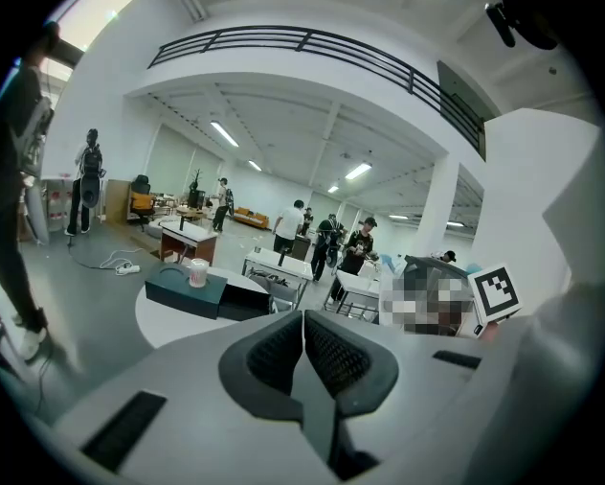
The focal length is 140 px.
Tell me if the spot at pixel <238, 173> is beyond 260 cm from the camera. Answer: Yes
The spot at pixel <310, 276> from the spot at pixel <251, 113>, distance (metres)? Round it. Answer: Measured point to point, the spot at pixel <310, 276> and the spot at pixel <251, 113> are 3.30 m apart.
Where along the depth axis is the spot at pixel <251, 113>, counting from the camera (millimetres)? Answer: The camera sees the spot at pixel <251, 113> at a depth of 2286 mm.
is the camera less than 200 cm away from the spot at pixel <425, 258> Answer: Yes
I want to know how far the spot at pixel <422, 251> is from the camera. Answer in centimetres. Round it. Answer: Measured from the camera, the spot at pixel <422, 251> is 146 cm away.
